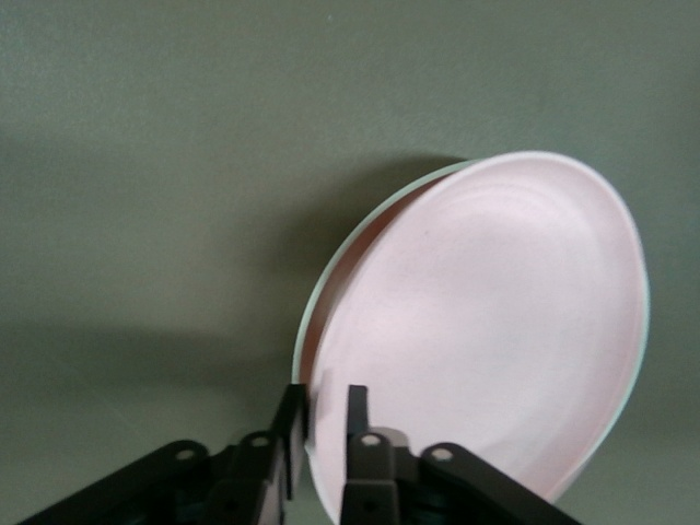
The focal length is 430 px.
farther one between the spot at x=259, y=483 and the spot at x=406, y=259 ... the spot at x=406, y=259
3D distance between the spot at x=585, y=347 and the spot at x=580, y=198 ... 8 centimeters
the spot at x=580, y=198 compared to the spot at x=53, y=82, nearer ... the spot at x=53, y=82
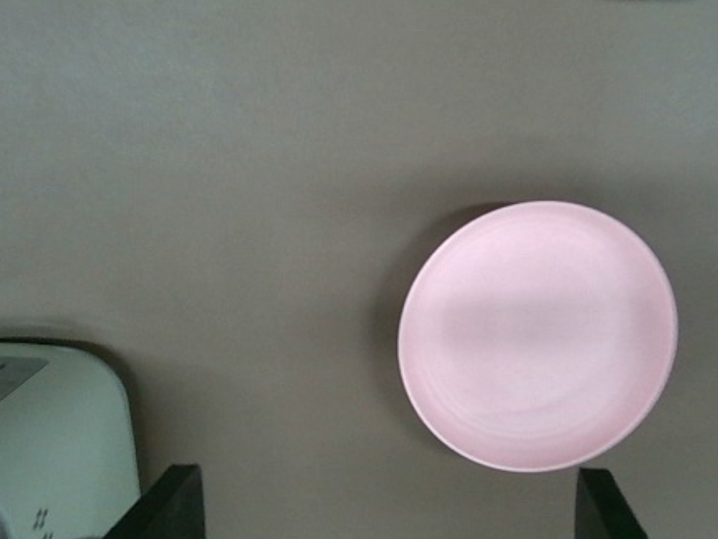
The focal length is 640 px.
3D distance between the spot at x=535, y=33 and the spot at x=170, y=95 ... 24 centimeters
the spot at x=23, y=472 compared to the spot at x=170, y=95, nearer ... the spot at x=23, y=472
